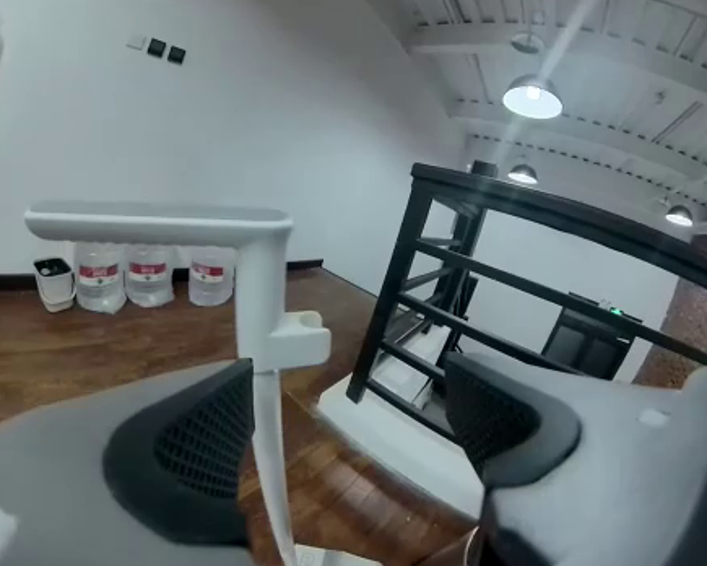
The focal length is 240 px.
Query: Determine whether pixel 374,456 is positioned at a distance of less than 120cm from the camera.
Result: yes
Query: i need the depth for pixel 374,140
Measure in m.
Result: Roughly 2.369m.
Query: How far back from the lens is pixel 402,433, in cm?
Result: Pixel 402,433 sits about 84.8cm away.
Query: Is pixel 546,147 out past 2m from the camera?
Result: yes
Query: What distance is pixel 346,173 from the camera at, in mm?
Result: Looks like 2280mm.
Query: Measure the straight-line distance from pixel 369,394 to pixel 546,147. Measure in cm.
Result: They're about 585.8cm apart.
